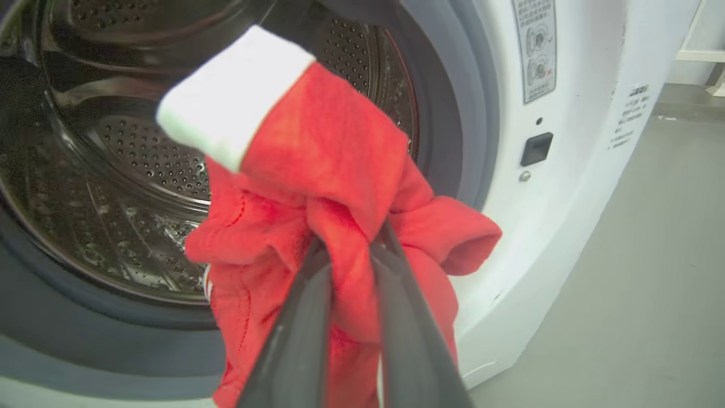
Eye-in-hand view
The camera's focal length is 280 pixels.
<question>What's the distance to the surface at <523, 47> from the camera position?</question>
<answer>162 mm</answer>
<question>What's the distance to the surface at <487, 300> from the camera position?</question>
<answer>294 mm</answer>
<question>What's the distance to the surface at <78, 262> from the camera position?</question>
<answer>203 mm</answer>
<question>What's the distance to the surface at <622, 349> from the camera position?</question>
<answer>500 mm</answer>
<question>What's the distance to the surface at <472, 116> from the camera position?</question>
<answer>178 mm</answer>
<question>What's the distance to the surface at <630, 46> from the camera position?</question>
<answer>159 mm</answer>
